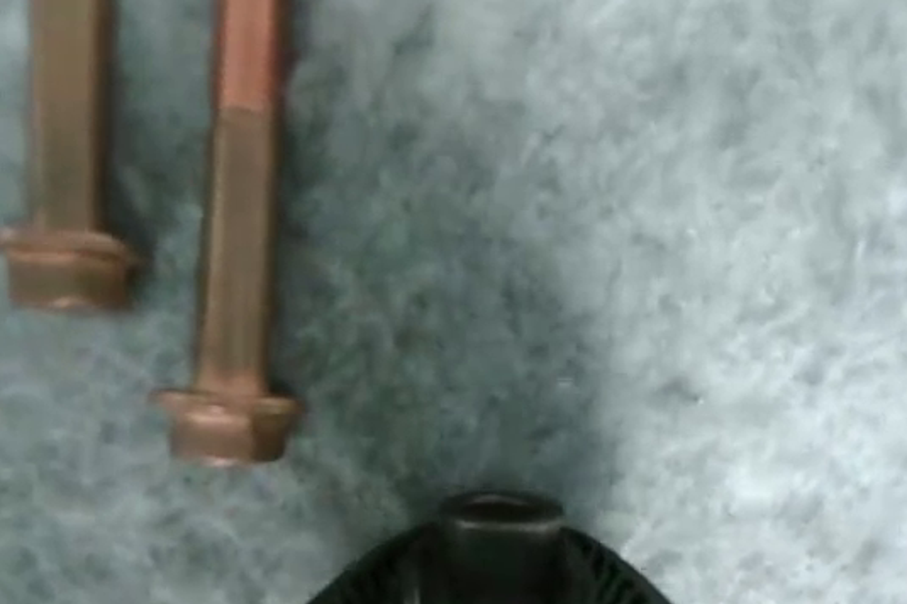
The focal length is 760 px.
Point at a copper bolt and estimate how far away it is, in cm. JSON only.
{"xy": [231, 419], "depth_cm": 10.0}
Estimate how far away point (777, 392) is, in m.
0.118
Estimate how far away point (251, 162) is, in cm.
10.3
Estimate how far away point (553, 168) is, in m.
0.112
